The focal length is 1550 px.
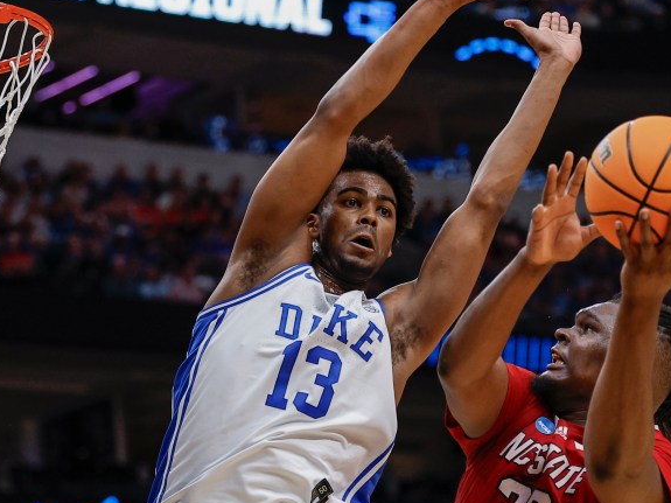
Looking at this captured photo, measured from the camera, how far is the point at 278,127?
24576mm

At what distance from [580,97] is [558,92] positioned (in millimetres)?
19625

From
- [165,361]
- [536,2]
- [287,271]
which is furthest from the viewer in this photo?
[536,2]

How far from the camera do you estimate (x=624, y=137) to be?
4.17 meters

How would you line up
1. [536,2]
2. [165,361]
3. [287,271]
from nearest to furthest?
[287,271], [165,361], [536,2]

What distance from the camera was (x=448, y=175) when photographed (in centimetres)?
2301

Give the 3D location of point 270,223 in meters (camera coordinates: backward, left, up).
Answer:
(-4.09, 0.17, 0.07)

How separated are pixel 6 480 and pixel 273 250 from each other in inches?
565

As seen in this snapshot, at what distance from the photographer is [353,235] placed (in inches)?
162

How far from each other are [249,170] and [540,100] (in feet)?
56.7

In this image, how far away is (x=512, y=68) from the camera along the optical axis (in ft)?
74.0

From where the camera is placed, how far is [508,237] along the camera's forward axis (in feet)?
66.7

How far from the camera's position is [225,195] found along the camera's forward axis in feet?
64.6

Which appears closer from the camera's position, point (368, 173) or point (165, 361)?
point (368, 173)

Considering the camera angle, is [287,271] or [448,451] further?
[448,451]

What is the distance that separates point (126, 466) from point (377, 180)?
13.1 meters

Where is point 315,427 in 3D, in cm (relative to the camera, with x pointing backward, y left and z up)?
(-381, 5, -43)

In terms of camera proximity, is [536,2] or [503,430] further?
[536,2]

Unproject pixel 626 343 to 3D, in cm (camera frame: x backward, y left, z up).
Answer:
(-358, -67, -21)

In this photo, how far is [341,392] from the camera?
3880 mm

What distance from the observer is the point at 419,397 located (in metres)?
20.5

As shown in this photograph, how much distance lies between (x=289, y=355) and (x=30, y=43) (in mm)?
2367

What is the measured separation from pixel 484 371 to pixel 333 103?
0.90 meters
